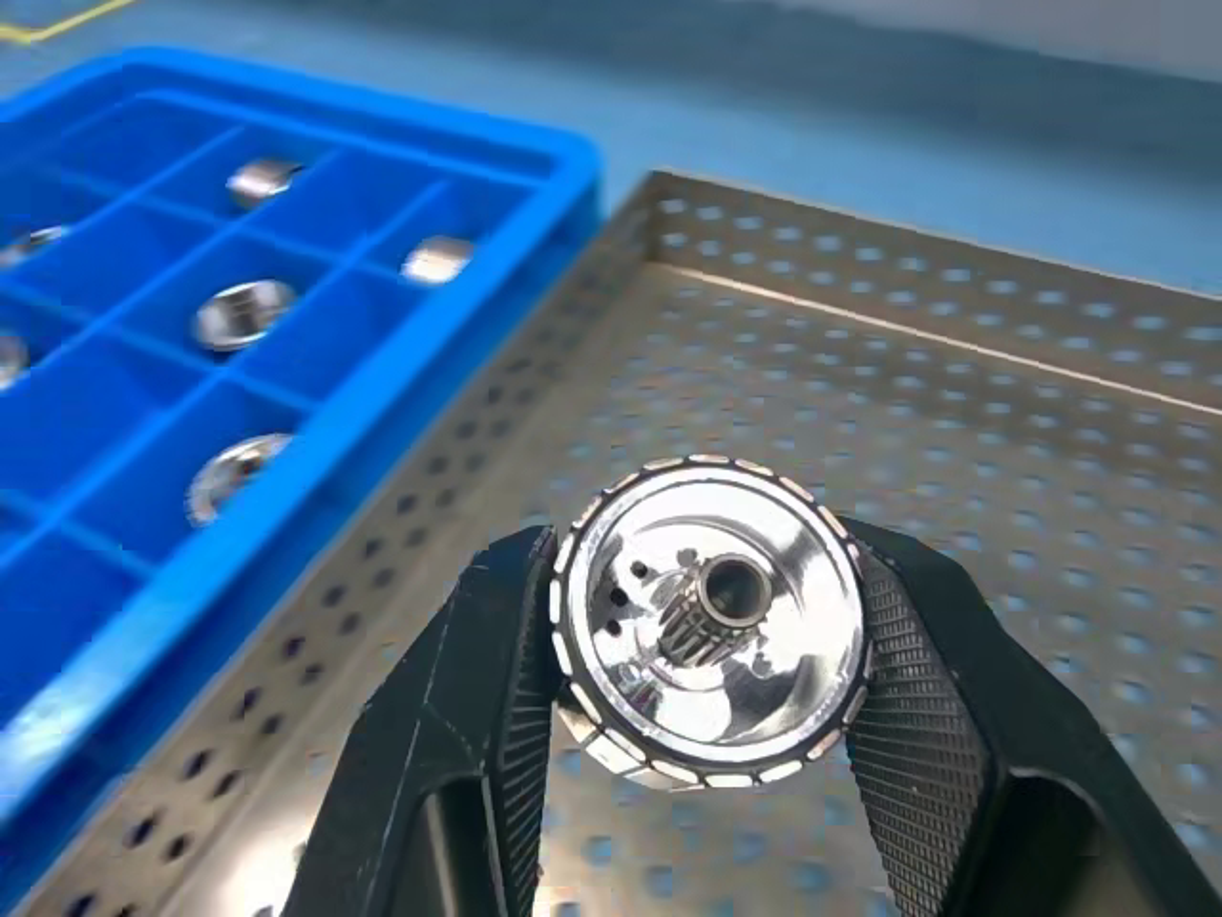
<question>What's the z-distance of the shiny metal roller at (711, 635) from the camera? In cm, please. Round it.</question>
<answer>Looks like 9 centimetres.</answer>
<question>Tell me how wide the shiny metal roller at (711, 635) is. In cm, please. Round it.</question>
<answer>Approximately 3 centimetres.</answer>
